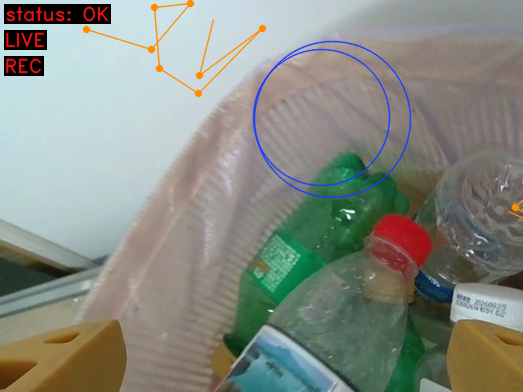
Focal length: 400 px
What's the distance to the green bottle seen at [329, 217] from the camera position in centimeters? I'd say 23.9 cm.
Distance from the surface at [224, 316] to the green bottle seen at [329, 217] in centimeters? My estimate is 9.8 cm.
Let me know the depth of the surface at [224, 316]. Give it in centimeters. Around 26.9 cm.
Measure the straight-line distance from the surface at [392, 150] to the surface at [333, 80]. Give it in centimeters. They're about 6.3 cm apart.
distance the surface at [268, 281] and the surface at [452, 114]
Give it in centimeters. Roughly 13.5 cm in a straight line.
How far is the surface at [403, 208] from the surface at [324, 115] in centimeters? It comes to 7.5 cm.
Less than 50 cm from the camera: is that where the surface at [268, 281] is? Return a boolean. true
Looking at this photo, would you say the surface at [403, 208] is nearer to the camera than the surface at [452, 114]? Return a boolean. false
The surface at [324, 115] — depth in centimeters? It's about 23.8 cm away.
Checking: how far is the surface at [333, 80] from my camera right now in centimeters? The camera is 21.7 cm from the surface at [333, 80].
